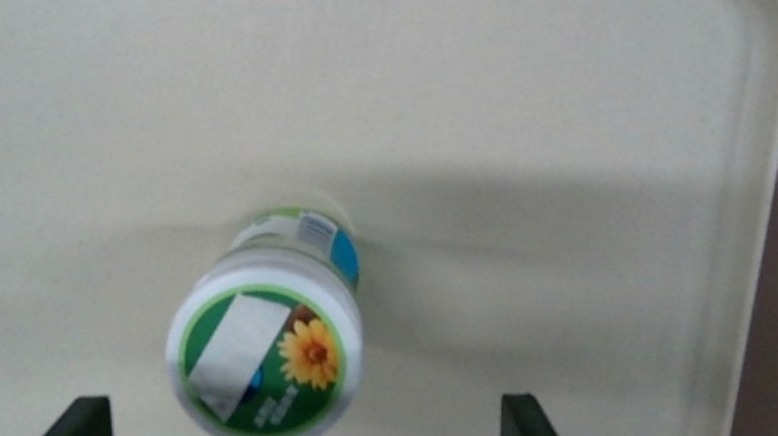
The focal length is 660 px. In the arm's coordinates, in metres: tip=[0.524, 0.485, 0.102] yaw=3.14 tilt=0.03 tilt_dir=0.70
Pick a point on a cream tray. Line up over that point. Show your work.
Cream tray: pixel (0, 69)
Going straight down, the gripper lands at: (318, 352)
Offset right in the picture ≈ -0.126 m
Offset up in the picture ≈ 0.080 m
Picture right, in the arm's axes = (cos(yaw), sin(yaw)) = (cos(3.14), sin(3.14)) = (-1.000, 0.002)
Picture up, in the arm's axes = (-sin(yaw), cos(yaw)) = (-0.002, -1.000)
Move = offset right × picture right + offset up × picture up = -0.126 × (-1.000, 0.002) + 0.080 × (-0.002, -1.000) = (0.126, -0.080) m
Target = tip + move = (0.524, 0.485) + (0.126, -0.080) = (0.650, 0.405) m
Length of the move = √(0.126² + (-0.080)²) = 0.149 m
Lined up already (within 0.02 m)? 0.149 ≥ 0.02, so no
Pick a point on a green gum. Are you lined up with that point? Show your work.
Green gum: pixel (267, 347)
Going straight down, the gripper lands at: (318, 352)
Offset right in the picture ≈ -0.014 m
Offset up in the picture ≈ 0.001 m
Picture right, in the arm's axes = (cos(yaw), sin(yaw)) = (cos(3.14), sin(3.14)) = (-1.000, 0.002)
Picture up, in the arm's axes = (-sin(yaw), cos(yaw)) = (-0.002, -1.000)
Move = offset right × picture right + offset up × picture up = -0.014 × (-1.000, 0.002) + 0.001 × (-0.002, -1.000) = (0.014, -0.001) m
Target = tip + move = (0.524, 0.485) + (0.014, -0.001) = (0.538, 0.484) m
Length of the move = √(0.014² + (-0.001)²) = 0.014 m
Lined up (within 0.02 m)? 0.014 < 0.02, so yes
